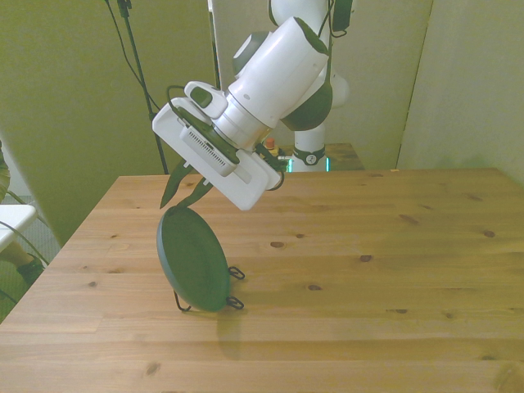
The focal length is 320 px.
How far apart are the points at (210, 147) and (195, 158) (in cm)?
2.9
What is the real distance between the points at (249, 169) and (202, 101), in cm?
11.7
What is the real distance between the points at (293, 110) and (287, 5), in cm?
23.8
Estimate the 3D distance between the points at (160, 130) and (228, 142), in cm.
10.9
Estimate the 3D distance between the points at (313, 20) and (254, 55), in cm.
24.8
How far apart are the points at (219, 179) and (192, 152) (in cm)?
5.7
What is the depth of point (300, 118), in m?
0.520
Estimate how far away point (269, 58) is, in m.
0.400
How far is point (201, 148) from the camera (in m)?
0.474
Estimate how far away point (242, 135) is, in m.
0.436
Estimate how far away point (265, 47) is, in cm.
40.8
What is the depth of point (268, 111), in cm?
42.8
